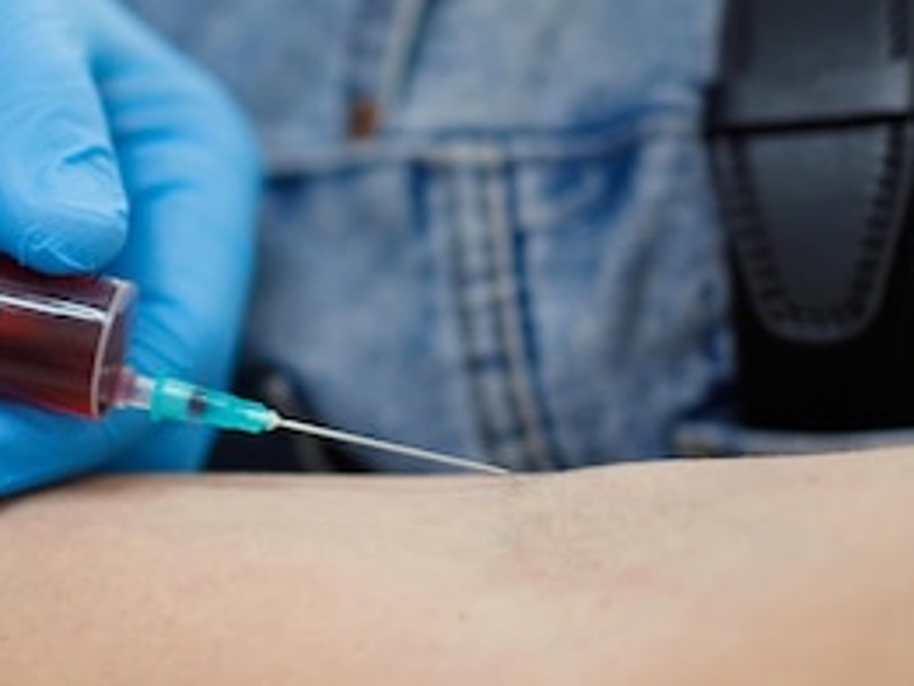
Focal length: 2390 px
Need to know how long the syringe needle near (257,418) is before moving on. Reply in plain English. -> I make the syringe needle near (257,418) about 5.5 centimetres.
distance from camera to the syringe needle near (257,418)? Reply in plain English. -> I'd estimate 33.7 centimetres.
